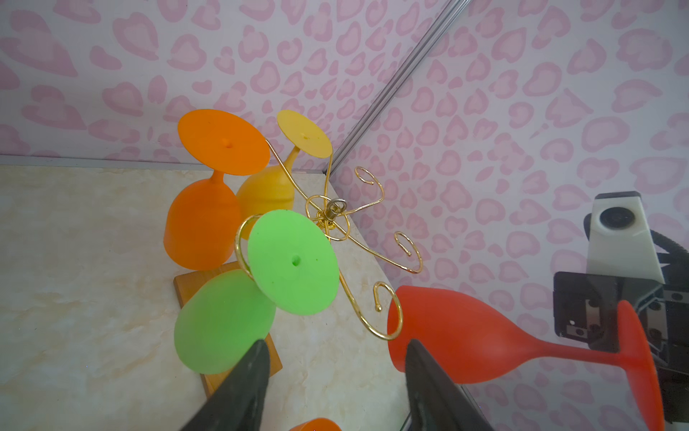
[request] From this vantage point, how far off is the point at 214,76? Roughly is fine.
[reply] The depth is 19 in.
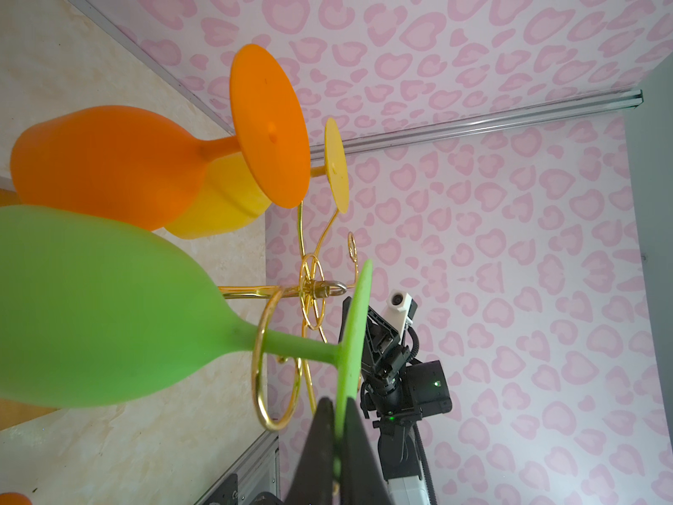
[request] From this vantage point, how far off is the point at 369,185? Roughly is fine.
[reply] The depth is 33 in.
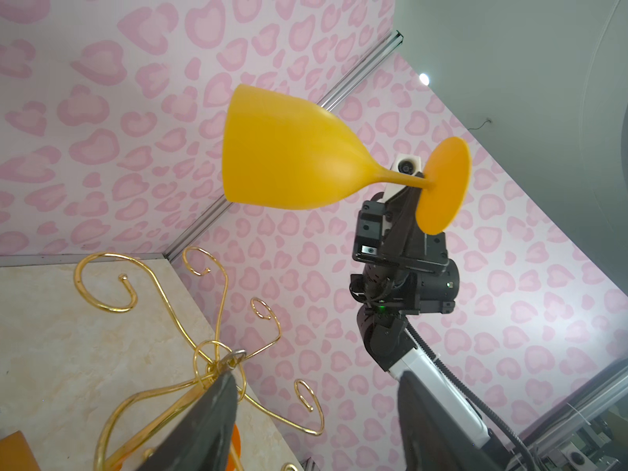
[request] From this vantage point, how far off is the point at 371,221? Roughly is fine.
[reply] The depth is 13 in.
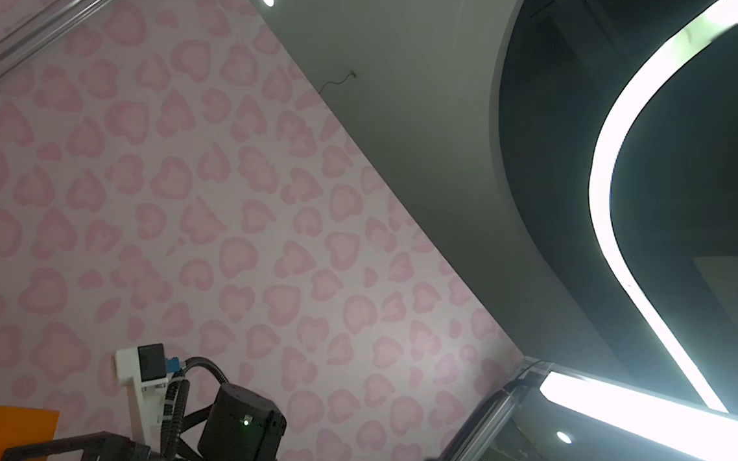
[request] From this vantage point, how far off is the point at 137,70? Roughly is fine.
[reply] The depth is 27 in.
